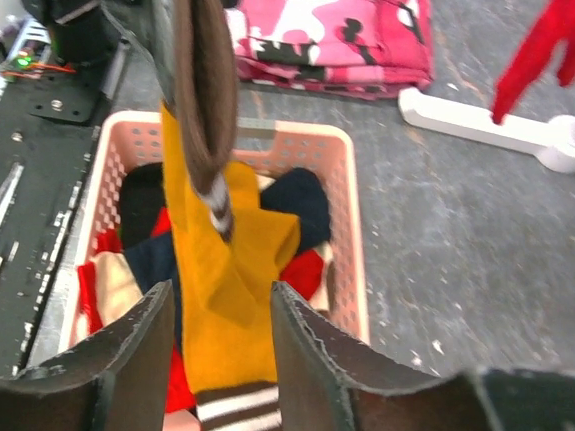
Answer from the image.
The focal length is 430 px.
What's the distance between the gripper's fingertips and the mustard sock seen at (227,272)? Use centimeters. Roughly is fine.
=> About 20 cm from the mustard sock seen at (227,272).
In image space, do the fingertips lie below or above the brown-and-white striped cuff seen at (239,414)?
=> In the 2D image, the fingertips are above the brown-and-white striped cuff seen at (239,414).
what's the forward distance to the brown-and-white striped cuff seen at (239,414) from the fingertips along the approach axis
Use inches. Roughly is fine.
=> Roughly 1 in.
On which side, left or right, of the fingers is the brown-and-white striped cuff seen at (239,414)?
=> Should be right.
